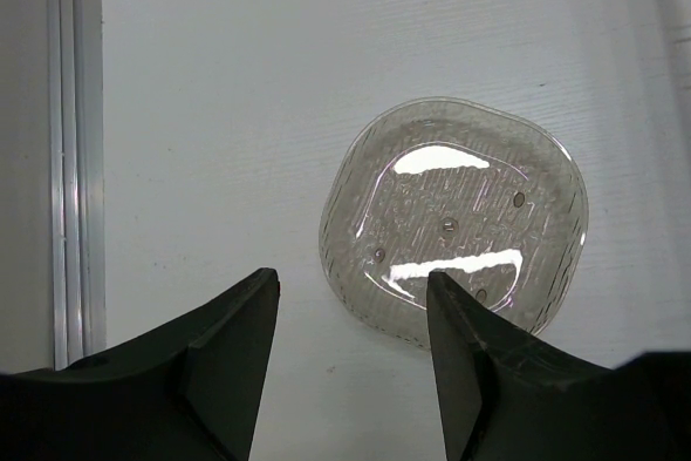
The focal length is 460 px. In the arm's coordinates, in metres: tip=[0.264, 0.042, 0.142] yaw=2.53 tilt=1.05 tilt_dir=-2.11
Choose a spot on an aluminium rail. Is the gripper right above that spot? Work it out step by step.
Aluminium rail: at (73, 143)
Where the gripper would land: (387, 292)
Offset right in the picture ≈ -0.248 m
Offset up in the picture ≈ 0.115 m
Picture right, in the arm's axes = (cos(yaw), sin(yaw)) = (cos(2.53), sin(2.53)) = (-0.819, 0.574)
Picture up, in the arm's axes = (-sin(yaw), cos(yaw)) = (-0.574, -0.819)
Move = offset right × picture right + offset up × picture up = -0.248 × (-0.819, 0.574) + 0.115 × (-0.574, -0.819) = (0.137, -0.237) m
New position = tip + move = (0.264, 0.042) + (0.137, -0.237) = (0.401, -0.195) m
Length of the move = √(0.137² + (-0.237)²) = 0.274 m
Lined up (within 0.02 m)? 0.274 ≥ 0.02, so no
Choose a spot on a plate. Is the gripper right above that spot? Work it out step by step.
Plate: at (457, 219)
Where the gripper would land: (387, 292)
Offset right in the picture ≈ 0.042 m
Offset up in the picture ≈ 0.044 m
Picture right, in the arm's axes = (cos(yaw), sin(yaw)) = (cos(2.53), sin(2.53)) = (-0.819, 0.574)
Picture up, in the arm's axes = (-sin(yaw), cos(yaw)) = (-0.574, -0.819)
Move = offset right × picture right + offset up × picture up = 0.042 × (-0.819, 0.574) + 0.044 × (-0.574, -0.819) = (-0.060, -0.012) m
New position = tip + move = (0.264, 0.042) + (-0.060, -0.012) = (0.204, 0.030) m
Length of the move = √((-0.060)² + (-0.012)²) = 0.061 m
Lined up (within 0.02 m)? 0.061 ≥ 0.02, so no
